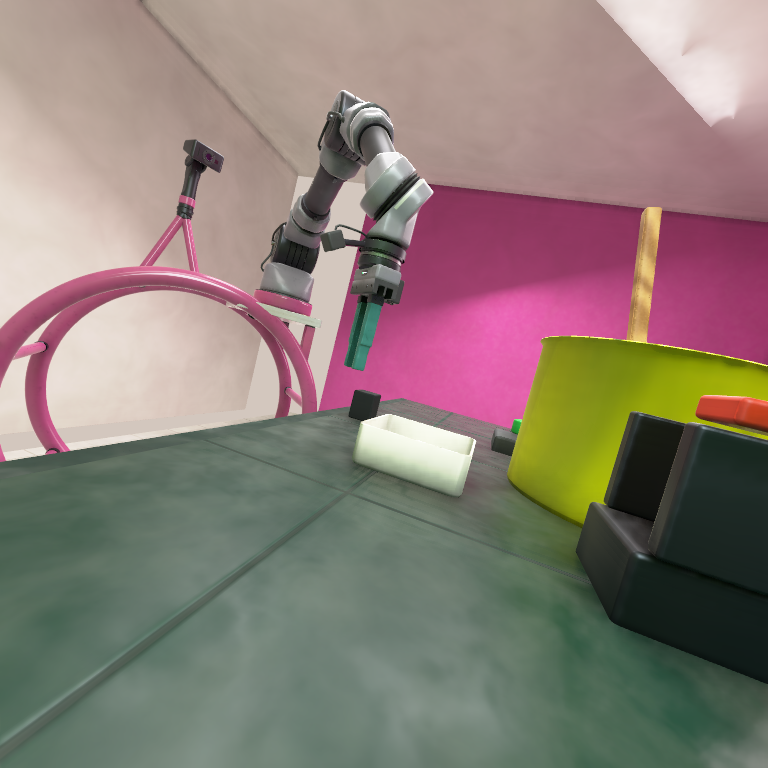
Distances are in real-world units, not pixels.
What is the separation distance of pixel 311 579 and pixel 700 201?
3684mm

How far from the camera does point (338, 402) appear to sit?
3.67m

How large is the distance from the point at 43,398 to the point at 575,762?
1.50m

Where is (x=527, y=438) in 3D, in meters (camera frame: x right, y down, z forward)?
(0.175, 0.066, 0.451)

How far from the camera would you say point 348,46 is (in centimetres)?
208.7

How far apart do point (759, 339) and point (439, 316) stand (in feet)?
7.79

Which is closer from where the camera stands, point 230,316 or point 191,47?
point 191,47

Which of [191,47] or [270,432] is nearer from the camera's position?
[270,432]

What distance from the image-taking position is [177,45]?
2399mm

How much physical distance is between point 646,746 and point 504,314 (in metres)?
3.32

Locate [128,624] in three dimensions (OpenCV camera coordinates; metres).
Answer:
(-0.094, 0.088, 0.136)

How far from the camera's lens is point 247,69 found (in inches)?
97.97

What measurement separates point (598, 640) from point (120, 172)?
3.06 metres

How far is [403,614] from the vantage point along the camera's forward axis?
0.585 ft

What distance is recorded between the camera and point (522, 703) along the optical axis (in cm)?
14.5

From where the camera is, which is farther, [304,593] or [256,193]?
[256,193]

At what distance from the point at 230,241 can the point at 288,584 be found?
11.818 ft

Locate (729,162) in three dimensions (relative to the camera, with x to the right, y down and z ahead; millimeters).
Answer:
(2084, -1336, 2232)

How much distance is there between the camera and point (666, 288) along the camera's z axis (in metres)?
2.89

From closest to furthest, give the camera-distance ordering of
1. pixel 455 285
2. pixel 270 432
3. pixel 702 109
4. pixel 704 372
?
pixel 704 372
pixel 270 432
pixel 702 109
pixel 455 285

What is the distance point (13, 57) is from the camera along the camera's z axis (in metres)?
1.72

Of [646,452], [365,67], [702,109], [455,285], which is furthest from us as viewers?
[455,285]

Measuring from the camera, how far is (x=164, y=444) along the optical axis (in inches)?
12.39
